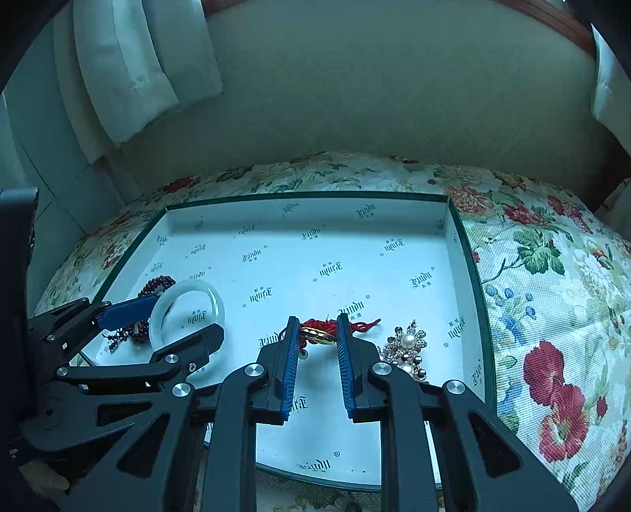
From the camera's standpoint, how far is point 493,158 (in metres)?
0.36

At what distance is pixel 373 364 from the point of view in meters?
0.08

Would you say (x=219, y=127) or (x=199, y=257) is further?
(x=219, y=127)

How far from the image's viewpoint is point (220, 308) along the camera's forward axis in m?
0.16

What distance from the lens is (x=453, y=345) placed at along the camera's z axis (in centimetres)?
13.4

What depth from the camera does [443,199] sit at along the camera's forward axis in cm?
18.9

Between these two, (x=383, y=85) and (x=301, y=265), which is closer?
(x=301, y=265)

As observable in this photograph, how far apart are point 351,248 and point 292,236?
0.06 m

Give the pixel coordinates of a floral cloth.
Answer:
(552, 276)

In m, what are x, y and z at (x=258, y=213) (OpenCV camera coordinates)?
(-0.063, -0.053, 0.245)

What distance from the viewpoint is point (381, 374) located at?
75 millimetres

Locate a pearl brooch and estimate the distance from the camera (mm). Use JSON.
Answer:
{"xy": [408, 343], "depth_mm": 125}

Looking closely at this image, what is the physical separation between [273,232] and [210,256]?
0.231 feet

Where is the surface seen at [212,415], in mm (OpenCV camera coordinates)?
(-35, 50, 63)

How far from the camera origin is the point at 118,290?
0.657ft

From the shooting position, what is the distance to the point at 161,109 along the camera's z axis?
0.27m

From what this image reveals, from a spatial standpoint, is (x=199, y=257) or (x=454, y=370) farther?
(x=199, y=257)

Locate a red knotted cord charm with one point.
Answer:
(316, 325)

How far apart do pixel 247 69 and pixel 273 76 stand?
0.06 metres

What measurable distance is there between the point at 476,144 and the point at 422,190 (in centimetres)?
23.5
